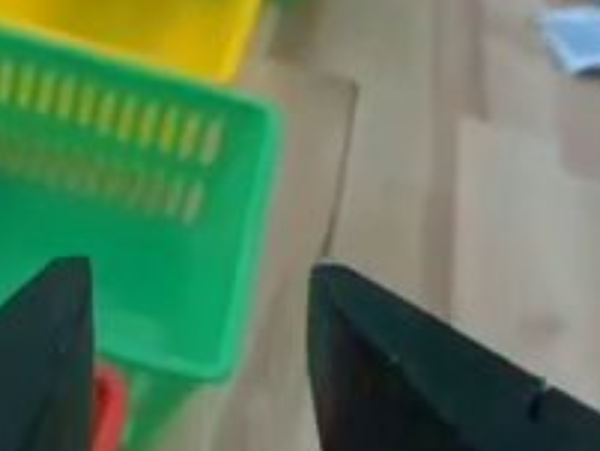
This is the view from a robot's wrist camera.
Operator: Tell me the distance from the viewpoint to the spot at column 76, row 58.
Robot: roughly 29.5 centimeters
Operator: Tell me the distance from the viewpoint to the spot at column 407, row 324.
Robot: roughly 9.2 centimeters
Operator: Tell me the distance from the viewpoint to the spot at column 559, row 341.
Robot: roughly 34.8 centimeters
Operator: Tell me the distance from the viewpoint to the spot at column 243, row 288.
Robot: roughly 24.6 centimeters
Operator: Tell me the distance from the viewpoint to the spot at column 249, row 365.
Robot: roughly 30.5 centimeters
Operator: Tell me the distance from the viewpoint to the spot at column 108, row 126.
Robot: roughly 30.9 centimeters
